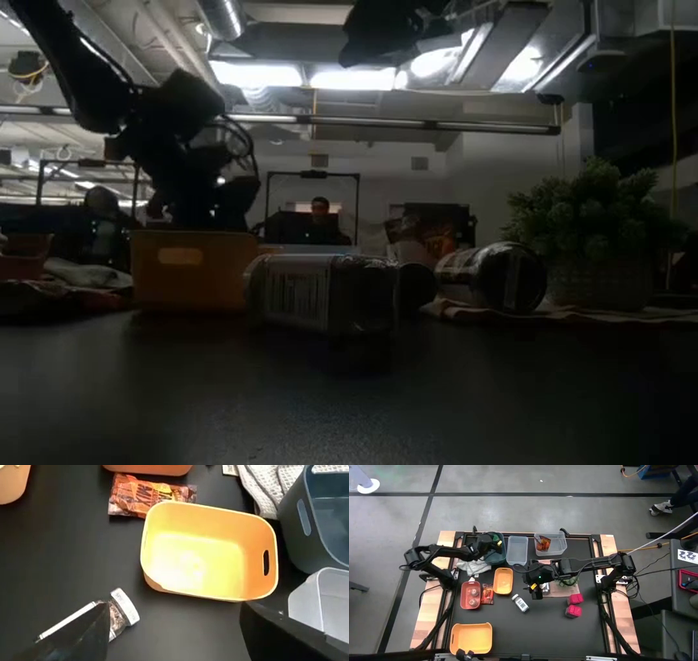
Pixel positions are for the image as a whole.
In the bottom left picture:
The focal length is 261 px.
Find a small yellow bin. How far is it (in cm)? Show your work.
Position in the image: (208, 552)
Endpoints: (204, 597), (217, 508)
Apparent size = sqrt((217 - 204)^2 + (597 - 508)^2) = 90 px
True size ≈ 11.2 cm
Depth = focal length * true size / apparent size = 261 * 11.2 / 90 = 32.5 cm
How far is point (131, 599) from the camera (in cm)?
32.6
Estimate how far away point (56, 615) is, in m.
0.311
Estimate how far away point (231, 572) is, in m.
0.347
